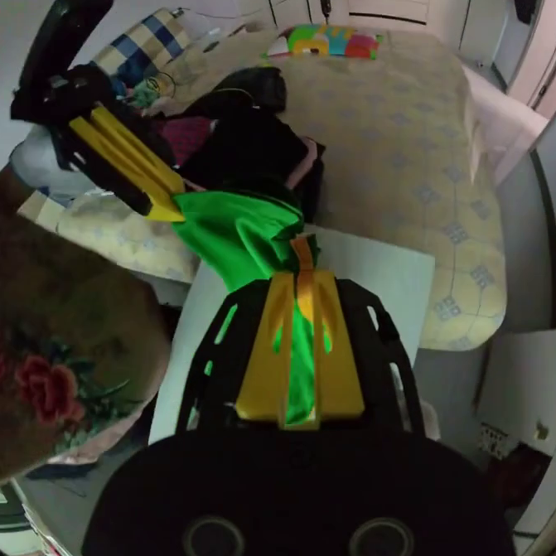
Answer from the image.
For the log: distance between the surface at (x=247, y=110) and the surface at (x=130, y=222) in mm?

I get 630 millimetres.

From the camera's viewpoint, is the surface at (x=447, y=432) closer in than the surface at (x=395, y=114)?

No.

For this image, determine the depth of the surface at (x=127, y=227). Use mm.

814 millimetres from the camera.

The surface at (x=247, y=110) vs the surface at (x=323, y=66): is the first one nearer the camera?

Yes.

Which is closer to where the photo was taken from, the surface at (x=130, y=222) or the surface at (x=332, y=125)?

The surface at (x=332, y=125) is in front.

